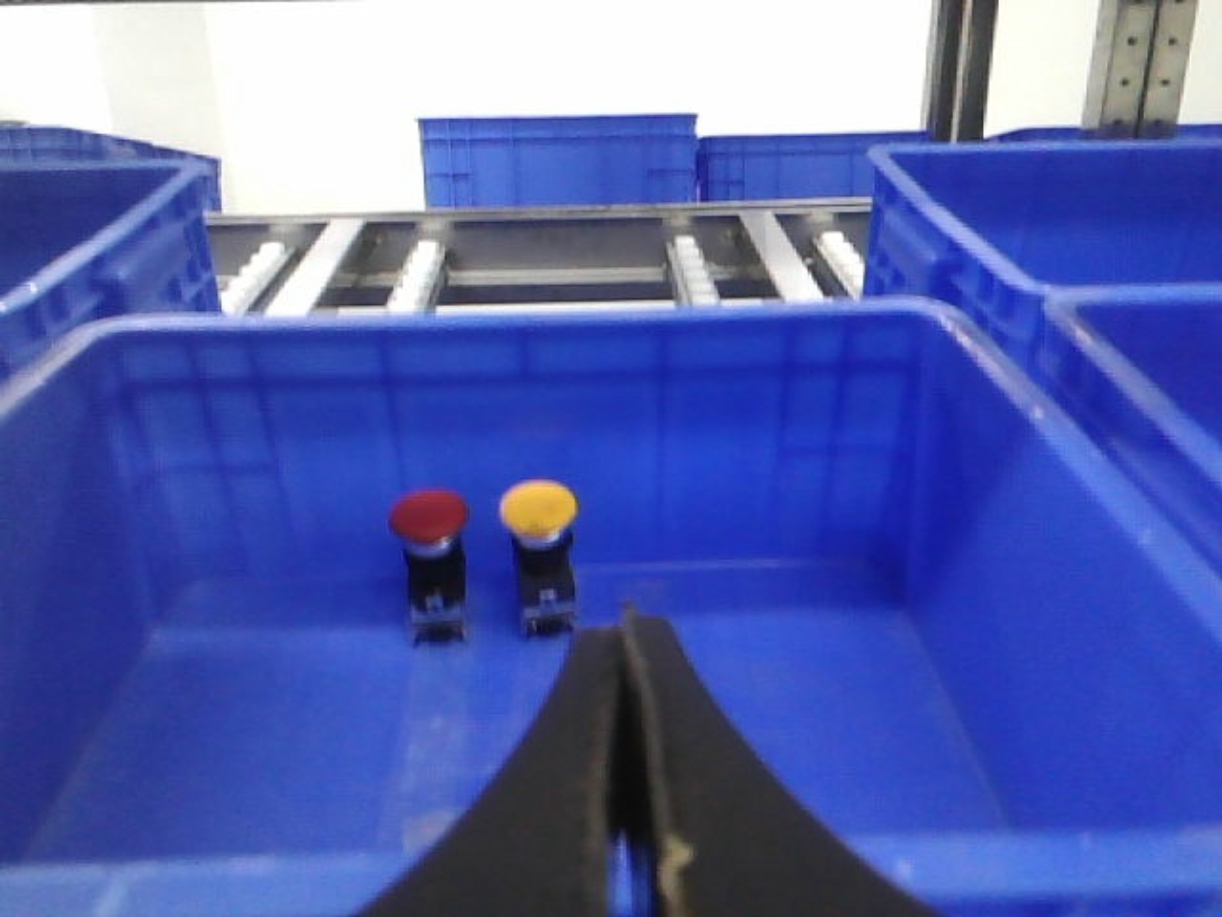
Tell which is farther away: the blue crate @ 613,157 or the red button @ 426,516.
the blue crate

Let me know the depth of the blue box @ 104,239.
0.584 meters

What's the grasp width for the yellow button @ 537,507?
0.038 meters

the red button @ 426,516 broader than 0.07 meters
no

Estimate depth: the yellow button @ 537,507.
0.469 meters

